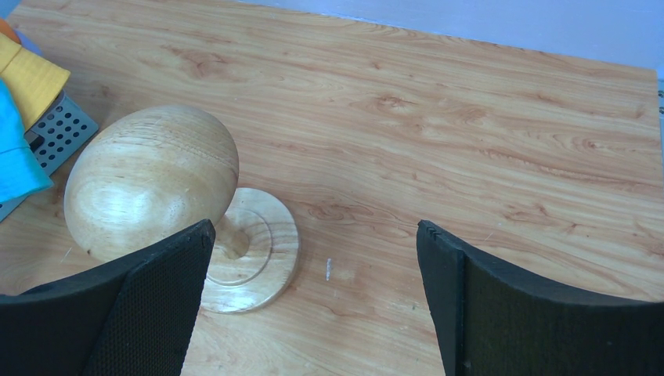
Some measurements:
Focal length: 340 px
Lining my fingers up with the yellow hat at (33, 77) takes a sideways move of 13 in to the left.
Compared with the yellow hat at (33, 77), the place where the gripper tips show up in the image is lower.
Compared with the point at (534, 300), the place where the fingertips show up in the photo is higher.
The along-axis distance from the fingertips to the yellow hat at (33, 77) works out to 10 in.
